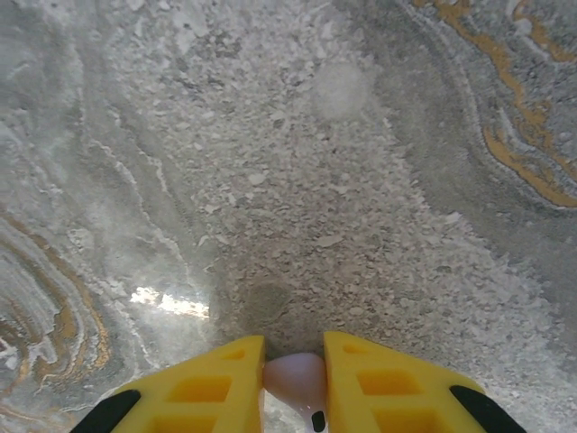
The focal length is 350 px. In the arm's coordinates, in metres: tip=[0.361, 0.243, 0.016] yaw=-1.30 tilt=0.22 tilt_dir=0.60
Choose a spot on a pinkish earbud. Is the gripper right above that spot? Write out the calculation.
Pinkish earbud: pixel (297, 373)
Where the gripper would land: (293, 350)
Gap right in the picture ≈ 0.001 m
Gap up in the picture ≈ -0.001 m
Picture right, in the arm's axes = (cos(yaw), sin(yaw)) = (cos(-1.30), sin(-1.30)) = (0.267, -0.964)
Picture up, in the arm's axes = (-sin(yaw), cos(yaw)) = (0.964, 0.267)
Move = gap right * picture right + gap up * picture up = 0.001 * (0.267, -0.964) + (-0.001) * (0.964, 0.267) = (-0.001, -0.001) m
Target = tip + move = (0.361, 0.243) + (-0.001, -0.001) = (0.360, 0.242) m
Length of the move = sqrt((-0.001)^2 + (-0.001)^2) = 0.001 m
Lined up (within 0.02 m)? 0.001 < 0.02, so yes
